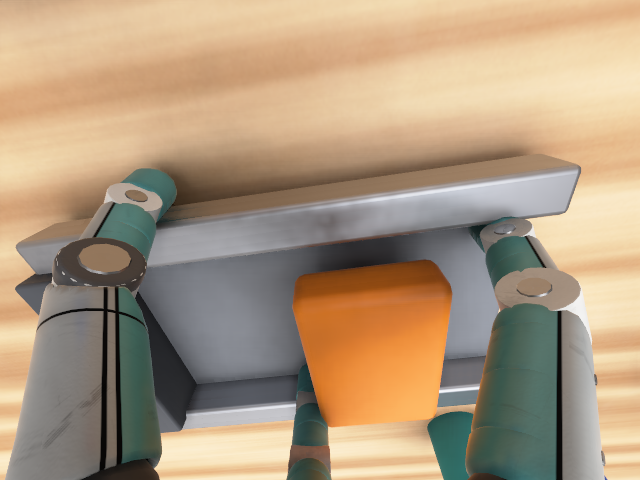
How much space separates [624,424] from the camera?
0.769 feet

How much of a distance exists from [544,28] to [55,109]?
0.189 meters

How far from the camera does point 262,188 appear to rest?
4.86 inches

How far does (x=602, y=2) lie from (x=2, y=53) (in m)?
0.215

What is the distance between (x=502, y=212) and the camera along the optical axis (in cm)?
10.0

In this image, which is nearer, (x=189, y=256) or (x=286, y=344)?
(x=189, y=256)

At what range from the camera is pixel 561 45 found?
0.319 ft

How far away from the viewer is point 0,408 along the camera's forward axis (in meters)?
0.213

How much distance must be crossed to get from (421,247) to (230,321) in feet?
0.376

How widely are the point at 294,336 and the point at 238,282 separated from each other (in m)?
0.051

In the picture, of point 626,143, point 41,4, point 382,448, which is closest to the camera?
point 41,4

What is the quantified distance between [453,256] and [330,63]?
0.342 ft

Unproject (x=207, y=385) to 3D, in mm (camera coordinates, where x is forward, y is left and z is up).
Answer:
(183, 78, -101)

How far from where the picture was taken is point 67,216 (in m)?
0.129

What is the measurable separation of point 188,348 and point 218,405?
0.042 metres

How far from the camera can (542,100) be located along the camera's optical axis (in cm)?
10.6

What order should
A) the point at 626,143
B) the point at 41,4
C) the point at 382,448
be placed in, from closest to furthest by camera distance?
the point at 41,4 < the point at 626,143 < the point at 382,448

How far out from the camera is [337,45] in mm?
97

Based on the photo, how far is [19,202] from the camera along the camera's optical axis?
12.6 centimetres

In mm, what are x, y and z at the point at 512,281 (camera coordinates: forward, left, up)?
(73, -53, -11)

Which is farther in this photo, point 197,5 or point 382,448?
point 382,448

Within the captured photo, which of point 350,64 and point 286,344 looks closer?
point 350,64

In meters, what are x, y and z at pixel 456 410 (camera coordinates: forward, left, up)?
(0.220, -0.114, -0.143)
